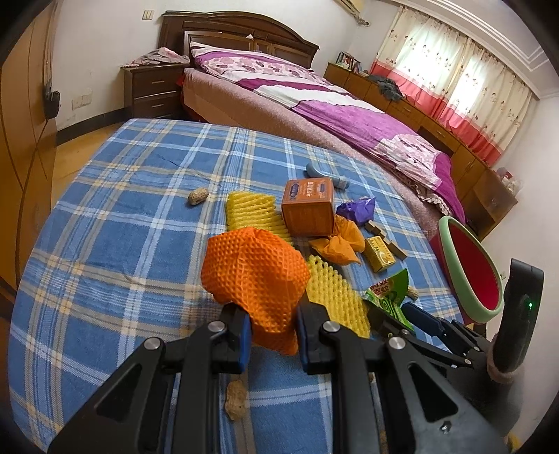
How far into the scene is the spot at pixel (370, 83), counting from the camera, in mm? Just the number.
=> 2344
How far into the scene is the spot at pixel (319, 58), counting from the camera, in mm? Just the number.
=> 2358
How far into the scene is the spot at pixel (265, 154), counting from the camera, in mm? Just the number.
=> 330
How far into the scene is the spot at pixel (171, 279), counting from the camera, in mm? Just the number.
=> 157
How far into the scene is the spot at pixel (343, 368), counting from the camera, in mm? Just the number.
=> 55
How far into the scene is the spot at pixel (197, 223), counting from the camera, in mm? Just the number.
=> 202
